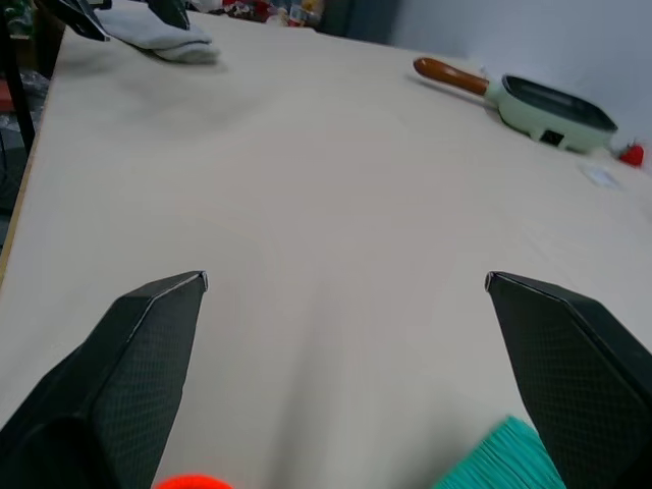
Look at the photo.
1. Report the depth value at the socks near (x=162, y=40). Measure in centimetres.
46.6
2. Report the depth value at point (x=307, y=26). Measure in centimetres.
110.4
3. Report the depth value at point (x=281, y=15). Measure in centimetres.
124.5
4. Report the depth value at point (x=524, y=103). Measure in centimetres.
59.4
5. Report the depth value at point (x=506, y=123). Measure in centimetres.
63.4
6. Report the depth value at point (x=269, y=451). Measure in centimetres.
16.6
